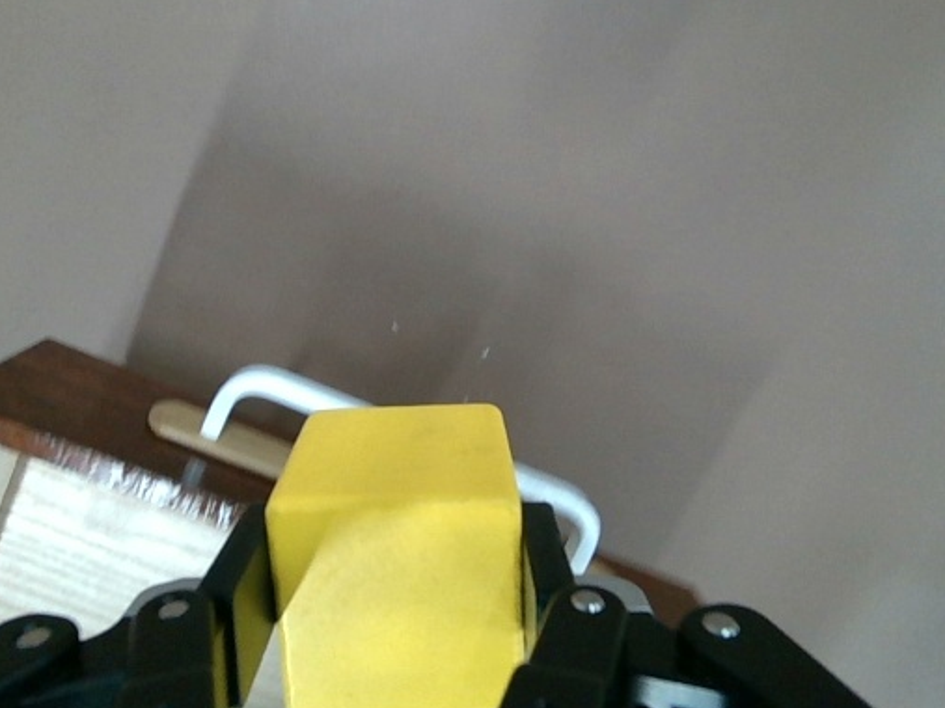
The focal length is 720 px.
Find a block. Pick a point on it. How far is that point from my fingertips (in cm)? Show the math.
Where the fingertips would meet: pixel (398, 537), depth ≈ 16.4 cm
Block: pixel (396, 541), depth ≈ 13.5 cm
Forward = object depth - fingertip depth = 13.5 - 16.4 = -2.9 cm
Right of the fingertips ≈ 0.1 cm
Down from the fingertips ≈ -1.0 cm
Straight-line distance = sqrt(forward^2 + right^2 + down^2) = sqrt((-2.9)^2 + 0.1^2 + (-1.0)^2) = 3.1 cm
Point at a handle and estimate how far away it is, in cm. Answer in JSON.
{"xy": [284, 386], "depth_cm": 27.5}
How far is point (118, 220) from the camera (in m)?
0.395
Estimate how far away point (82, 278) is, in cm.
40.2
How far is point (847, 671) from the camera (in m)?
0.494
